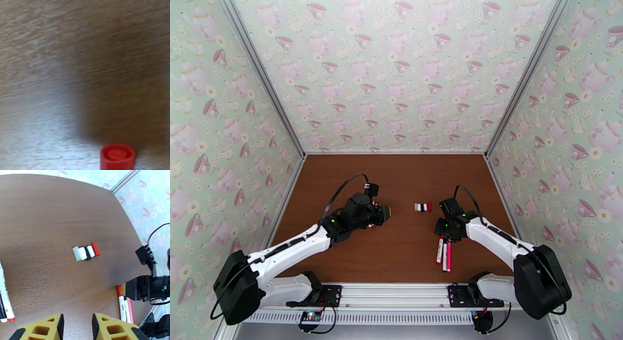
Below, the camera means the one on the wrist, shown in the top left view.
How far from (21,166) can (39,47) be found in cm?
7.3

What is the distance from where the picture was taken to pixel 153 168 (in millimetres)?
113

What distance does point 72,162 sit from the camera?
0.122 meters

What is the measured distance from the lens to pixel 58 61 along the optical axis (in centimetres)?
11.0

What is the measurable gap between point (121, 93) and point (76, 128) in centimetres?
2.9

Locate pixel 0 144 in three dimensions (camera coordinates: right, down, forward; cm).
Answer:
(-5.2, 3.6, 13.2)

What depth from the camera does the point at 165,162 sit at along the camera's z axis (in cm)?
11.0

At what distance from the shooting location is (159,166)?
11.1 cm

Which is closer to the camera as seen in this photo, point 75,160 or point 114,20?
point 114,20

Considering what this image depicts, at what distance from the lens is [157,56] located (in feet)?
0.326

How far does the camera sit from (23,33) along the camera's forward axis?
4.37 inches

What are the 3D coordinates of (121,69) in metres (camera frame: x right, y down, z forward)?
(0.016, -0.007, 0.104)

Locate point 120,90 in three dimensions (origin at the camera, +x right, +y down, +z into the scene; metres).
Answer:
(0.016, 0.003, 0.107)

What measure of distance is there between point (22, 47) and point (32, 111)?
34 mm

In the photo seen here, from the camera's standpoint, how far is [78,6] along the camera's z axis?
102mm

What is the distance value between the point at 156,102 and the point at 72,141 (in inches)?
1.86

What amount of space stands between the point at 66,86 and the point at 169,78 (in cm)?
4.8

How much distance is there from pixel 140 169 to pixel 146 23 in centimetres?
7.4

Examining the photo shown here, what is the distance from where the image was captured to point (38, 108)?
119 mm

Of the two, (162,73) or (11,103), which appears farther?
(11,103)
